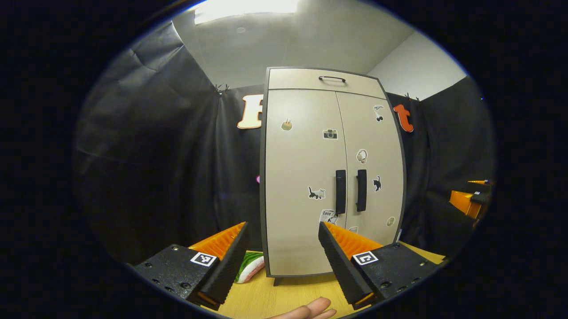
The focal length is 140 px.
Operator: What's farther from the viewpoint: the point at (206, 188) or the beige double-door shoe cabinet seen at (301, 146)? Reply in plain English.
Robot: The farther one is the point at (206, 188).
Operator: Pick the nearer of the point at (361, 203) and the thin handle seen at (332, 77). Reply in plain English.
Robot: The point at (361, 203), by the look of it.
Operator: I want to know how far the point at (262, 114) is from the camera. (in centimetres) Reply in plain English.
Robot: Close to 41.7 centimeters.
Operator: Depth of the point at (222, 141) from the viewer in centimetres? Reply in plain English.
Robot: Roughly 80.7 centimeters from the viewpoint.
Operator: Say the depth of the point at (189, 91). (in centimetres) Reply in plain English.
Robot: About 50.4 centimeters from the camera.
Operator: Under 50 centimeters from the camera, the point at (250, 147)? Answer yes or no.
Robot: no
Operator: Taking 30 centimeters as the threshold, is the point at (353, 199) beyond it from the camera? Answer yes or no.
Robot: yes
